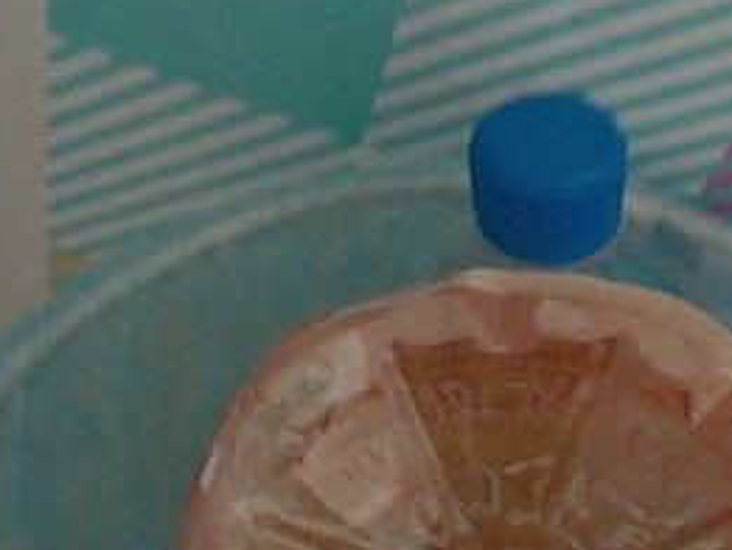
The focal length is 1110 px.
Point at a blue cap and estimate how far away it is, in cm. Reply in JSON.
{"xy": [545, 155], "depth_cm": 20.8}
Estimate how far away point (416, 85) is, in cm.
28.0
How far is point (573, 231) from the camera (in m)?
0.212
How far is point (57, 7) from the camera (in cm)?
28.1
